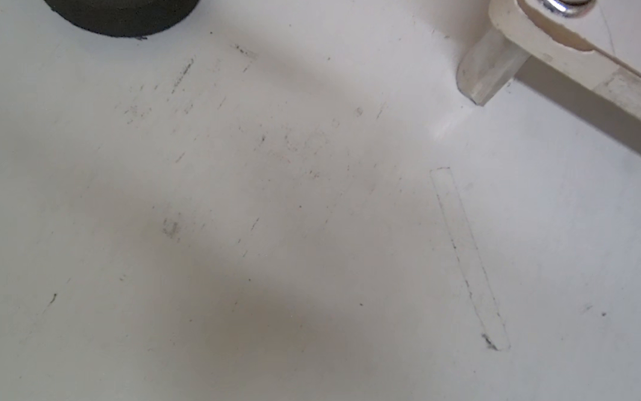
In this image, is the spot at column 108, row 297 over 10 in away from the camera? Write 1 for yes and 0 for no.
0
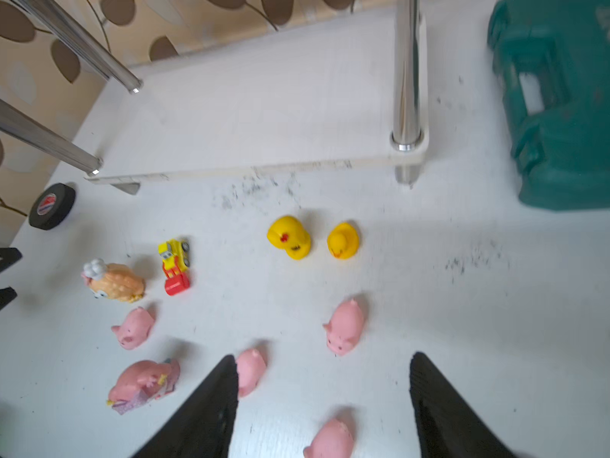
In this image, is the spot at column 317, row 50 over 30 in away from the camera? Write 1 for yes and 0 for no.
0
